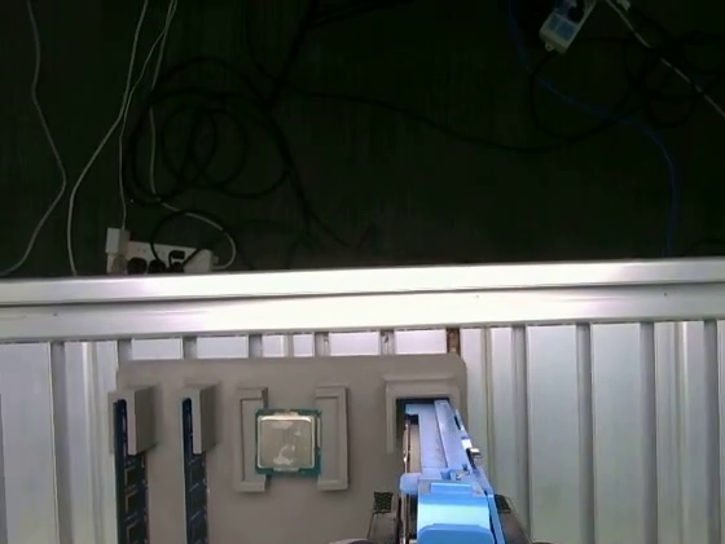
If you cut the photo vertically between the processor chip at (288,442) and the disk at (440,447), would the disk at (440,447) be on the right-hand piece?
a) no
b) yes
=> b)
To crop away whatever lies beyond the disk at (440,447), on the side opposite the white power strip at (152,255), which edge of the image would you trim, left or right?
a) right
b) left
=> a)
